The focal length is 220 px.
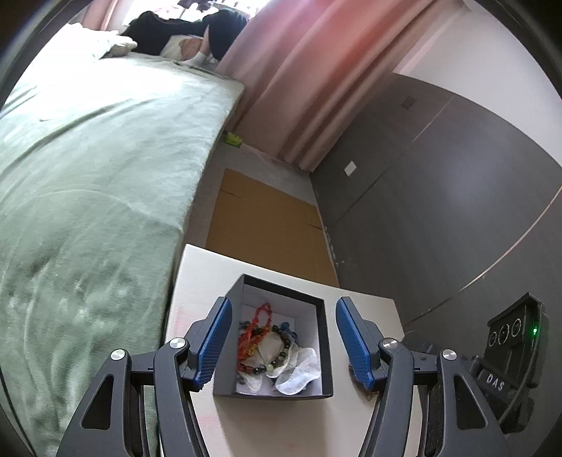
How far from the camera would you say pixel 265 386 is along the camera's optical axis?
18.7 cm

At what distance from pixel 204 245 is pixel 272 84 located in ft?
3.658

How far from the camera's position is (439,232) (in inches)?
26.63

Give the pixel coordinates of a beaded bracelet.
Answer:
(281, 351)

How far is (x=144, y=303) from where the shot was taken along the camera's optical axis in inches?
7.20

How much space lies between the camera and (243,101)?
4.038ft

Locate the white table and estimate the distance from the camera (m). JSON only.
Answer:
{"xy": [200, 274], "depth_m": 0.241}

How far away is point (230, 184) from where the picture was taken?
113.0 centimetres

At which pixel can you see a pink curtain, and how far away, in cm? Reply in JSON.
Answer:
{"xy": [316, 70], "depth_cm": 104.7}

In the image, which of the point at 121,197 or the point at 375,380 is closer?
the point at 375,380

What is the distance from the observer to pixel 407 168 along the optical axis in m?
0.889

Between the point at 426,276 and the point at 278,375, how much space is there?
0.735 meters

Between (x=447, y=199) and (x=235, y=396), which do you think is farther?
(x=447, y=199)

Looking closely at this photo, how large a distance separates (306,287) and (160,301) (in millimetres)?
211

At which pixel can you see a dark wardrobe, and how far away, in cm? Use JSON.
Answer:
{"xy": [438, 210], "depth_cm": 69.6}

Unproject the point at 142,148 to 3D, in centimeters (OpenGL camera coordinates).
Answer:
(-26.1, 17.9, -31.2)

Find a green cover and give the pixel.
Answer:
(87,175)

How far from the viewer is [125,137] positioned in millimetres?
301

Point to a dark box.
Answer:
(274, 395)

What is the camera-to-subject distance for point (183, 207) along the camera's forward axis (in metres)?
0.299

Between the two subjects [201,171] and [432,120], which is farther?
[432,120]

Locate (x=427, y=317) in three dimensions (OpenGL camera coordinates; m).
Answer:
(0.524, -0.262, -0.620)

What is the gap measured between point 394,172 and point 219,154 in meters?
1.047
